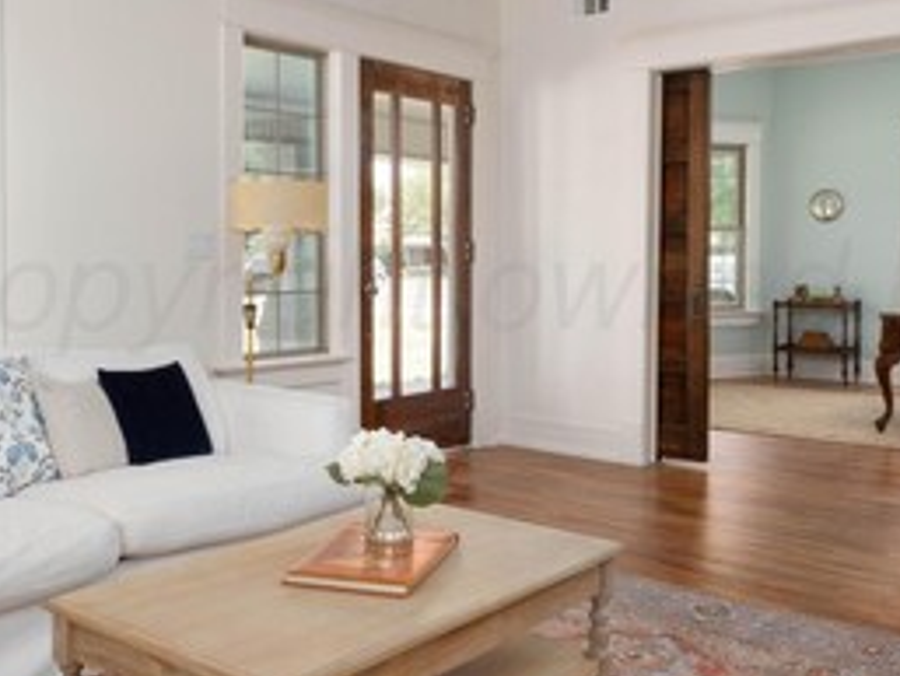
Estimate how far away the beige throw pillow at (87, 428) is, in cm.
345.7
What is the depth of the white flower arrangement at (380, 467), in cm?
242.0
